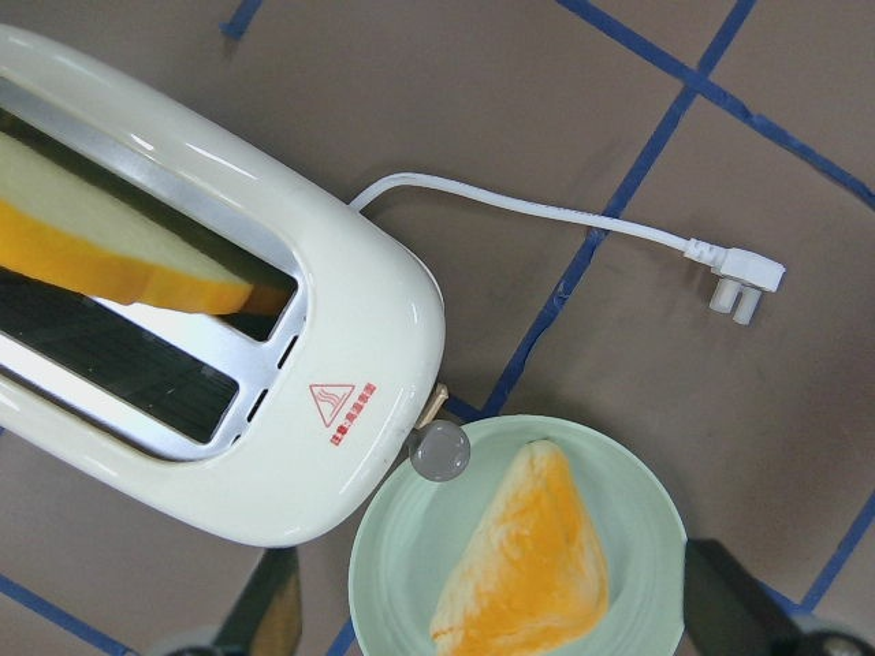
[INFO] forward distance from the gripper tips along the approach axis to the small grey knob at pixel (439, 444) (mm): 87
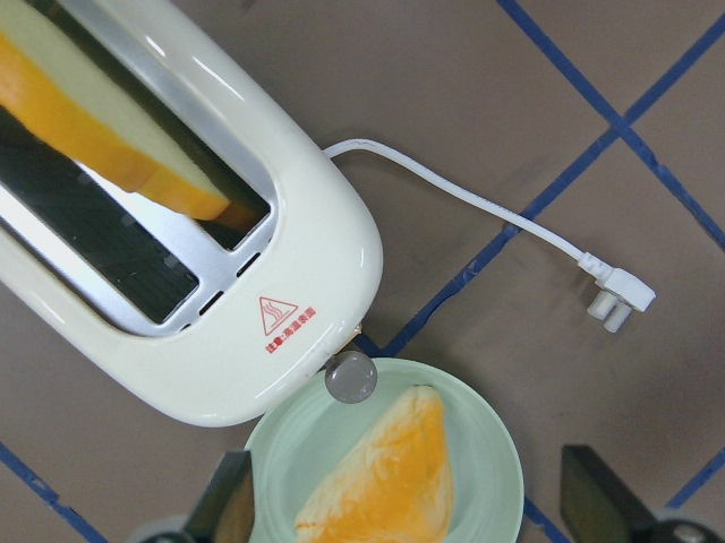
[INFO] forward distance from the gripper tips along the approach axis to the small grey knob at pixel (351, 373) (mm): 79
